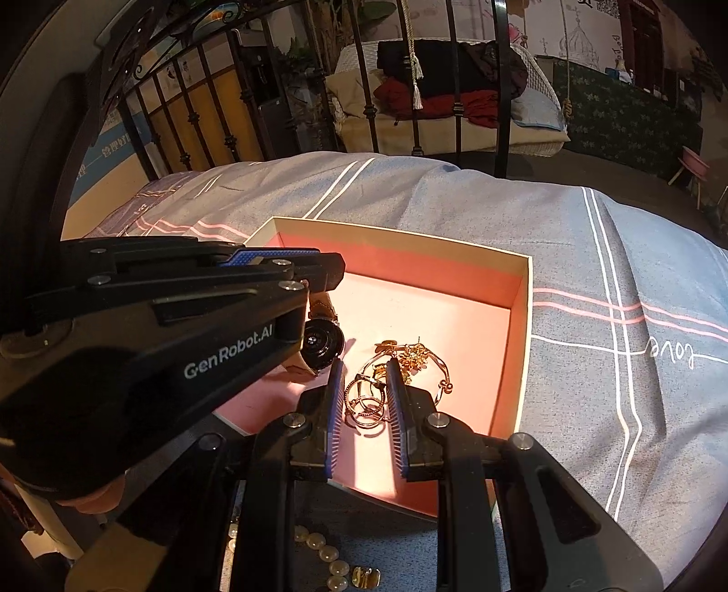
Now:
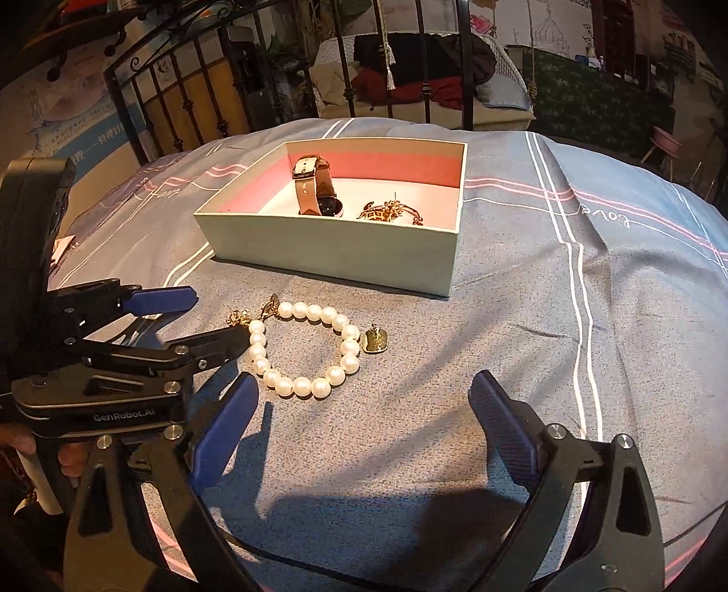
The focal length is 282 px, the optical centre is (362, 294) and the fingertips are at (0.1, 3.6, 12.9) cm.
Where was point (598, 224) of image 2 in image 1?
[664, 377]
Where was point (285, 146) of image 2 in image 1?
[275, 223]
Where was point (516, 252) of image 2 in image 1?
[564, 448]
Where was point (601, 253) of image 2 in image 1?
[658, 438]
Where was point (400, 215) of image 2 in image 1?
[424, 366]
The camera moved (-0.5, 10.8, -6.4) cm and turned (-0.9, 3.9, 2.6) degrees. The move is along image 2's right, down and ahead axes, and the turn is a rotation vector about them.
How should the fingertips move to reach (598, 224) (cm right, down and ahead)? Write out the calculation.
Match in image 1: (664, 377)
Lens distortion: too large to triangulate
Depth by eye: about 17.7 cm
Right of the camera: about 20.9 cm
Down from the camera: about -6.2 cm
From the fingertips = (right, down, depth) - fingertips = (20.9, -6.2, 17.7) - (0.1, 3.6, 12.9) = (20.8, -9.8, 4.8) cm
Is that point where the fingertips would close? no
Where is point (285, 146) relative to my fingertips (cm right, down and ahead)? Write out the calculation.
Match in image 1: (275, 223)
Lens distortion: too large to triangulate
Depth by eye: about 27.8 cm
Right of the camera: about -8.6 cm
Down from the camera: about -16.7 cm
From the fingertips = (right, down, depth) - fingertips = (-8.6, -16.7, 27.8) - (0.1, 3.6, 12.9) = (-8.7, -20.3, 14.9) cm
Is that point where the fingertips would close? no
